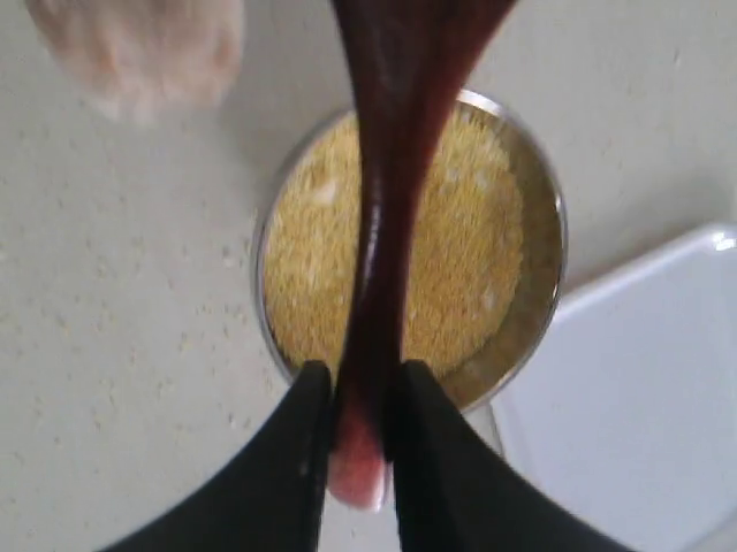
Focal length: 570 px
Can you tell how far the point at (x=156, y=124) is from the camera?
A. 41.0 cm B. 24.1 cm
B
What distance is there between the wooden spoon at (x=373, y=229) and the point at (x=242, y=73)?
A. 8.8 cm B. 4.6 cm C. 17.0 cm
C
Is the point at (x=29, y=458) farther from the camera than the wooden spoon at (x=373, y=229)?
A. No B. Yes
B
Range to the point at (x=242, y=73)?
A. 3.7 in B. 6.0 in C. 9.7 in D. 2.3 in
C
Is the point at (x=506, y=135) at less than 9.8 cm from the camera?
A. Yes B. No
B
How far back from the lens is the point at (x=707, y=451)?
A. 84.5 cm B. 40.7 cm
B
